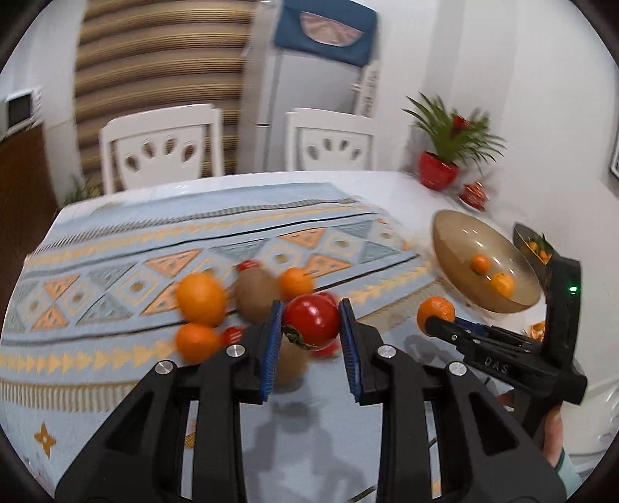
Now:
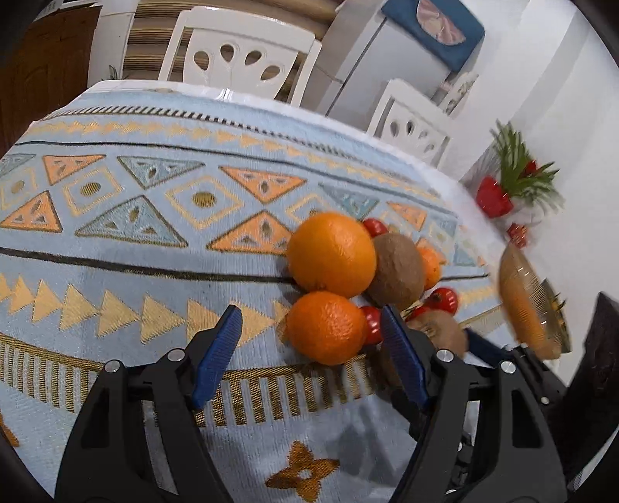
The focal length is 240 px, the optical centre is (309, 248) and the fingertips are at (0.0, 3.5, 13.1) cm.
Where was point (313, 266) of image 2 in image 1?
[184, 310]
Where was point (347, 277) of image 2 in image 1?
[201, 313]
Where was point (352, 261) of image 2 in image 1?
[201, 302]
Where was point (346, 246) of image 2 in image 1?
[195, 294]
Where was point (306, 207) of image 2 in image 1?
[201, 269]
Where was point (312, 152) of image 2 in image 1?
[211, 222]
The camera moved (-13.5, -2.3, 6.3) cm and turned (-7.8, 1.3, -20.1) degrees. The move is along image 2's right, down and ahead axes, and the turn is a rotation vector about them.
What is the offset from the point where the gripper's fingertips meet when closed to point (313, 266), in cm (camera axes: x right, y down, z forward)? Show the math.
Match in image 1: (184, 310)
Lens distortion: too large to triangulate
Estimated depth ≈ 13.5 cm
Right of the camera = (x − centre x) × depth ÷ focal length = (313 − 309) × 13.5 ÷ 240 = 0.2 cm
Down from the camera = (y − centre y) × depth ÷ focal length = (266 − 248) × 13.5 ÷ 240 = 1.0 cm
From the fingertips = (right, down, depth) − fingertips = (0.2, 1.0, 13.5) − (0.0, 3.5, 13.1) = (0.2, -2.5, 0.4) cm
Would closing now pinch that exact spot? no
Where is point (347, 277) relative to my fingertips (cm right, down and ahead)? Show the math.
Match in image 1: (201, 313)
Lens distortion: too large to triangulate
Estimated depth ≈ 13.6 cm
Right of the camera = (x − centre x) × depth ÷ focal length = (347 − 309) × 13.6 ÷ 240 = 2.2 cm
Down from the camera = (y − centre y) × depth ÷ focal length = (277 − 248) × 13.6 ÷ 240 = 1.6 cm
From the fingertips = (right, down, depth) − fingertips = (2.2, 1.6, 13.6) − (0.0, 3.5, 13.1) = (2.2, -1.9, 0.5) cm
Would closing now pinch that exact spot? maybe
